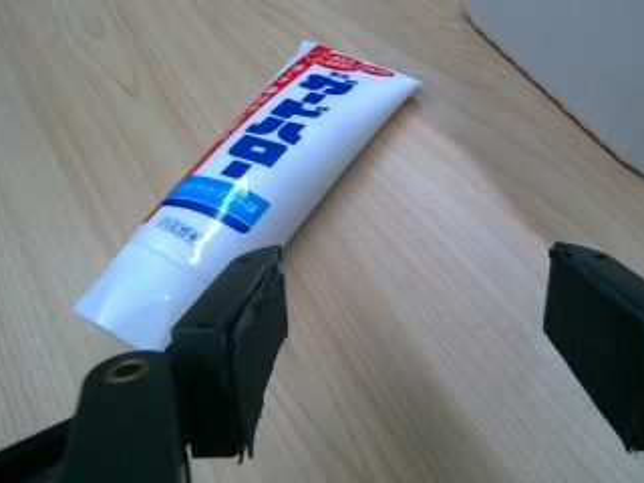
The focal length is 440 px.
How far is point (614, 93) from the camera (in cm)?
16.9
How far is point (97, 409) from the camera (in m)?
0.055
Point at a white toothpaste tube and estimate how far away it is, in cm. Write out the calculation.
Location: (236, 208)
Opposite edges: (203, 158), (290, 235)
Span in the image = √((290 − 203)² + (235 − 158)²) = 116 px
Physical span ≈ 4.0 cm
Distance = focal length × physical span ÷ span in the image = 440 × 4.0 ÷ 116 = 15.2 cm
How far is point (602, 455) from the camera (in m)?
0.139
